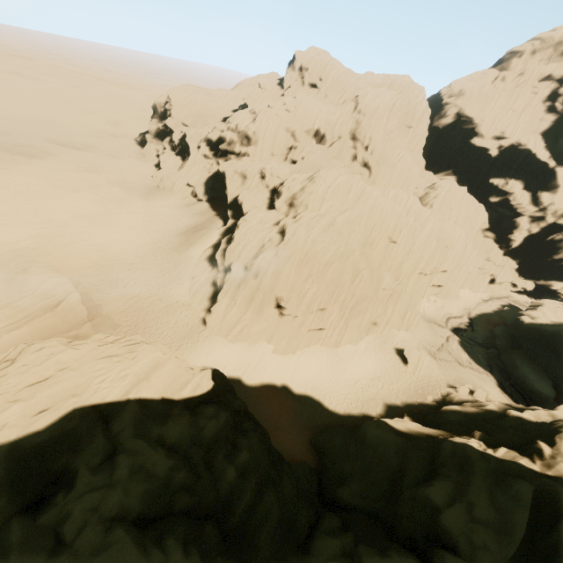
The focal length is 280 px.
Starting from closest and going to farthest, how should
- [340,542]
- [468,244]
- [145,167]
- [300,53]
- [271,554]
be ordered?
[271,554] → [340,542] → [468,244] → [300,53] → [145,167]

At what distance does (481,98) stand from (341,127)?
28.7 m

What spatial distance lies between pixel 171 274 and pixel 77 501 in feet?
85.2

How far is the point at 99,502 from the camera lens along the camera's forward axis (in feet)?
28.7

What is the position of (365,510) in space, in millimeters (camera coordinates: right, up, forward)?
(5419, -14780, 18156)

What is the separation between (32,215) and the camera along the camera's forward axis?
31391 mm

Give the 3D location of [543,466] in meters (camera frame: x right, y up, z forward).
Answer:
(16.12, -11.41, 17.34)

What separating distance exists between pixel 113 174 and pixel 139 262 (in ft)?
84.6

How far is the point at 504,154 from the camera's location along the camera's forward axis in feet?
170

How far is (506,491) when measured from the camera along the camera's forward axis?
54.8 ft

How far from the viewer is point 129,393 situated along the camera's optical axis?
1155 centimetres

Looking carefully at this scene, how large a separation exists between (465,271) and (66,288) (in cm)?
5362

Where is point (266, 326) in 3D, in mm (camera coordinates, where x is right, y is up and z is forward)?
(-1573, -4629, 28766)

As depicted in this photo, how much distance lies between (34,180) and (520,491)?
5629cm

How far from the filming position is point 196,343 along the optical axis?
26.1 meters

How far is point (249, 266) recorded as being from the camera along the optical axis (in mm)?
29625

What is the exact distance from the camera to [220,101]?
210ft

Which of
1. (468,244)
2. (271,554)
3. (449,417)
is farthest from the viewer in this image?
(468,244)

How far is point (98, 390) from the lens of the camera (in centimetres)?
1109

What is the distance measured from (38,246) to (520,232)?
7062cm

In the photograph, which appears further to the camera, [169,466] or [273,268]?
[273,268]

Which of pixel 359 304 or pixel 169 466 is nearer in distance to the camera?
pixel 169 466

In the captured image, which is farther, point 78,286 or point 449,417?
point 78,286
